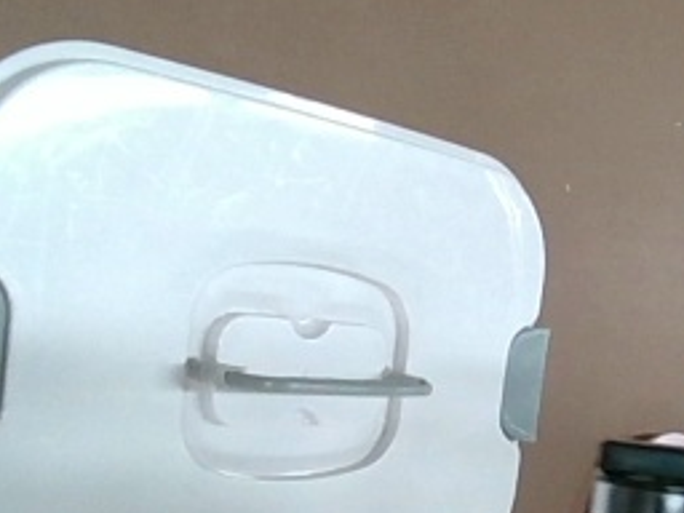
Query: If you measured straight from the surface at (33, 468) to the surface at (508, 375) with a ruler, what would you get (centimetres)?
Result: It comes to 26.4 cm.
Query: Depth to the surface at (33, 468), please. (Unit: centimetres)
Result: 39.3 cm or so.
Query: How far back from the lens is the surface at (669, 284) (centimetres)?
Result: Looks like 92.4 cm.
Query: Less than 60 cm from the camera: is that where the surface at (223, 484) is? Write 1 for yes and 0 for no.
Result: 1
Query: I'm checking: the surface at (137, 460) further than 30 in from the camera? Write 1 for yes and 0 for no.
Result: 0
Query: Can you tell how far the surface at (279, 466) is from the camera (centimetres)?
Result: It's 46.7 cm away.
